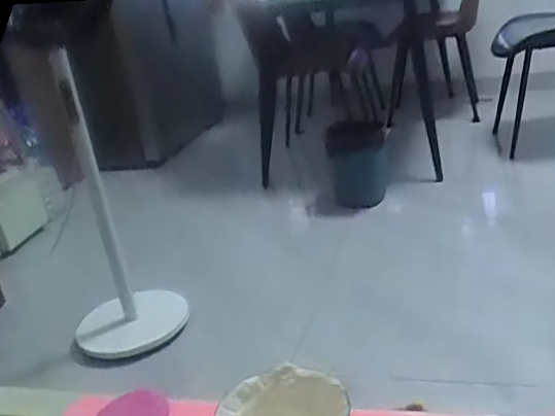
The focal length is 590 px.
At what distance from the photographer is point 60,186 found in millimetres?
2311

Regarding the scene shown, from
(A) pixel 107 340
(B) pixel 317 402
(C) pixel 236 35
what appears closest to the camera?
(B) pixel 317 402

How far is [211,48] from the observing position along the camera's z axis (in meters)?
2.207

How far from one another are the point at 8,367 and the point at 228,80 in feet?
3.913

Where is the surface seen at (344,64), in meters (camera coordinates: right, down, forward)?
(0.287, -0.616, 2.538)

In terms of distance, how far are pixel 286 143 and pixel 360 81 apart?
590 millimetres

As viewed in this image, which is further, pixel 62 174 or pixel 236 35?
pixel 62 174

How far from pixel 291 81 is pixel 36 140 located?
3.517ft

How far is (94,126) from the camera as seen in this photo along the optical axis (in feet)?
8.305

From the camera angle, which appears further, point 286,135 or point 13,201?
point 286,135

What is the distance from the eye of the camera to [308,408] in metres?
0.533

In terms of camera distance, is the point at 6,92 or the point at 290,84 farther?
the point at 290,84

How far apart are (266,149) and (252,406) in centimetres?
195.0

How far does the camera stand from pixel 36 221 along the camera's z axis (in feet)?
7.332

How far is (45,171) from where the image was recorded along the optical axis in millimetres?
2244

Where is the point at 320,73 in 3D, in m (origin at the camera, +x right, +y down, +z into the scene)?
(0.188, -0.584, 2.579)

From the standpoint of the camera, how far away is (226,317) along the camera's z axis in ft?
5.312

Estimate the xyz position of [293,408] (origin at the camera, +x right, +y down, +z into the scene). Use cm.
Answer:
(1.5, 18.1, 53.9)

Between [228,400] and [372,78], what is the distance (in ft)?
8.057

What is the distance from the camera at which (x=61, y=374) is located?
1.416 m

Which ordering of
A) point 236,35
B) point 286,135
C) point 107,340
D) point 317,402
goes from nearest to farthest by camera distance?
point 317,402, point 107,340, point 236,35, point 286,135

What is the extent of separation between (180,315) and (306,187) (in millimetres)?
1255

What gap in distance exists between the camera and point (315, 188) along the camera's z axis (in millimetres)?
2669
